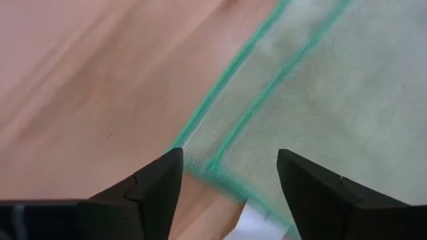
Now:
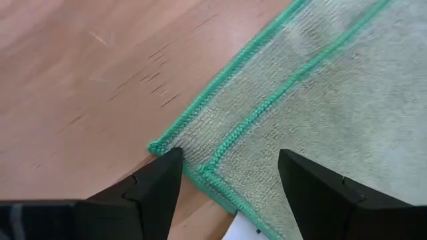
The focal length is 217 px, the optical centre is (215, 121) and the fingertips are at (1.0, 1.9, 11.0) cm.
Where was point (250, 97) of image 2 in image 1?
[238, 105]
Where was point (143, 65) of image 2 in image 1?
[152, 91]
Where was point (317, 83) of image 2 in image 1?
[293, 84]
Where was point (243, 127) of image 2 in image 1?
[236, 129]
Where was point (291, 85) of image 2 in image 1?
[271, 89]
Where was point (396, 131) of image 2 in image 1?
[376, 115]
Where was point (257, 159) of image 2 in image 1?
[256, 151]
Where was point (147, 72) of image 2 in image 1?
[156, 95]
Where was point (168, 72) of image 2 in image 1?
[171, 92]
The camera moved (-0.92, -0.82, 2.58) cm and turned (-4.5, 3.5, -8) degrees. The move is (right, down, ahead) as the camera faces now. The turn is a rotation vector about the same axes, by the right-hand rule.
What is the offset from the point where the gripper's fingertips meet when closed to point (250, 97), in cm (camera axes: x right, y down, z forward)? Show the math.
Same point in image 1: (238, 105)
Lens distortion: small
Without the rotation = (238, 105) rotated by (4.5, -3.5, 8) degrees = (228, 90)
Shift in x = 228 - 250 = -22 px
Pixels from centre = 228 - 215 = 13 px
Depth = (focal length × move right - pixels from centre × move ahead) / shift = (217 × (-0.92) - 13 × 2.58) / (-22) = (-199.64 - 33.54) / (-22) = -233.18 / (-22) = 10.6 cm
Right of the camera = (x - centre x) × depth / focal length = (250 - 215) × 10.6 / 217 = 1.7 cm
Down from the camera = (y - centre y) × depth / focal length = (97 - 121) × 10.6 / 217 = -1.2 cm
Offset = (right, down, depth) - fingertips = (1.7, -1.2, 10.6) - (1.0, 1.9, 11.0) = (0.7, -3.1, -0.4) cm
Between the fingers? no
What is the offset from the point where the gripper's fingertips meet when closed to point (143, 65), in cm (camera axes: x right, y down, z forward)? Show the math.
Same point in image 1: (152, 91)
Lens distortion: small
Without the rotation = (152, 91) rotated by (4.5, -3.5, 8) degrees = (142, 63)
Shift in y = 63 - 65 = -2 px, too small to triangulate
Estimated depth ≈ 9.5 cm
Right of the camera = (x - centre x) × depth / focal length = (143 - 215) × 9.5 / 217 = -3.2 cm
Down from the camera = (y - centre y) × depth / focal length = (65 - 121) × 9.5 / 217 = -2.5 cm
Offset = (right, down, depth) - fingertips = (-3.2, -2.5, 9.5) - (1.0, 1.9, 11.0) = (-4.2, -4.4, -1.5) cm
Between the fingers? no
